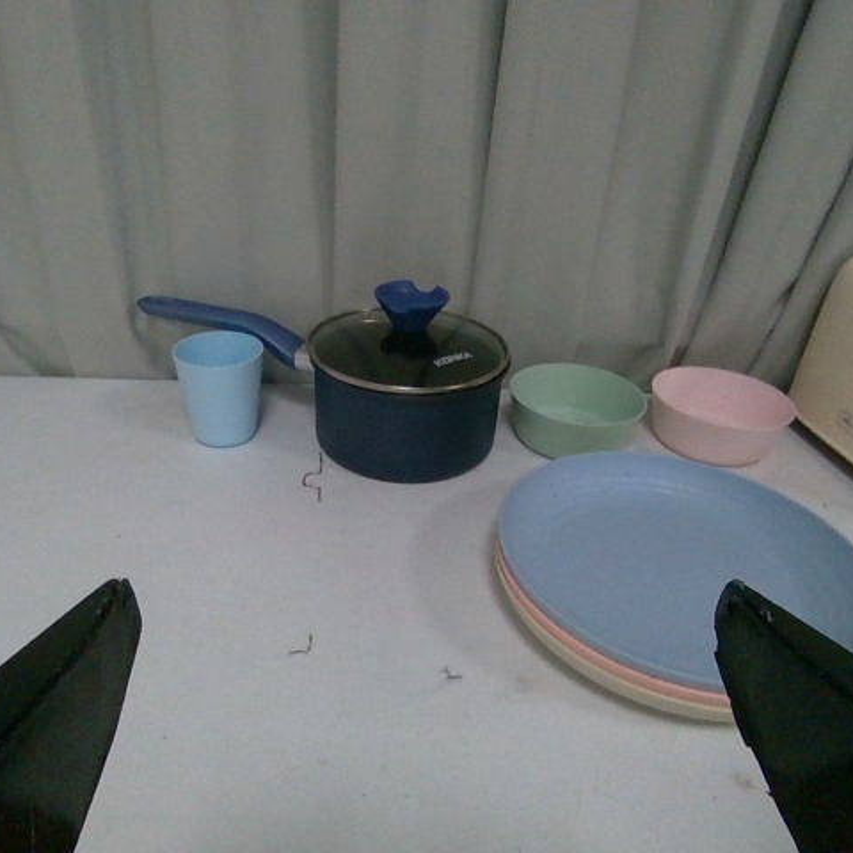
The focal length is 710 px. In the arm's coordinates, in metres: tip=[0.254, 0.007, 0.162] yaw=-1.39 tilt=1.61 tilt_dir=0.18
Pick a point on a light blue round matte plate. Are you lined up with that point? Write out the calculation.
Light blue round matte plate: pixel (622, 542)
Spot straight below the gripper: below the picture
Error right in the picture: about 0.196 m
Error up in the picture: about 0.331 m
Picture right, in the arm's axes = (cos(yaw), sin(yaw)) = (cos(-1.39), sin(-1.39)) = (0.180, -0.984)
Picture up, in the arm's axes = (-sin(yaw), cos(yaw)) = (0.984, 0.180)
Move = error right * picture right + error up * picture up = 0.196 * (0.180, -0.984) + 0.331 * (0.984, 0.180) = (0.361, -0.133) m
Goal = tip + move = (0.254, 0.007) + (0.361, -0.133) = (0.615, -0.126) m
Distance to move = sqrt(0.361^2 + (-0.133)^2) = 0.385 m
Lined up (within 0.02 m)? 0.385 >= 0.02, so no
